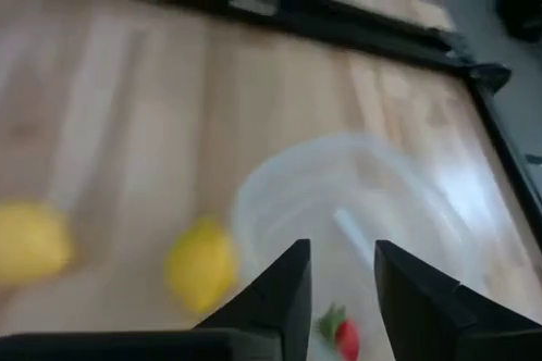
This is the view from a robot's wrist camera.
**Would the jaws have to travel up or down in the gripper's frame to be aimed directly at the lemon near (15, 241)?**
down

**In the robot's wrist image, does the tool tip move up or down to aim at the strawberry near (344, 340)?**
down

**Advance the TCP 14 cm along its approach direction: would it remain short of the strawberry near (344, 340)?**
no

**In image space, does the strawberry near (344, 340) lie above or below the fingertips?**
below

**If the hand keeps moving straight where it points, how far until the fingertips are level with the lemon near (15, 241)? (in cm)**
6.2 cm

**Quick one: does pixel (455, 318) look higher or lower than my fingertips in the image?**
lower

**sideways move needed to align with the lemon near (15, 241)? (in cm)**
16.4 cm to the left

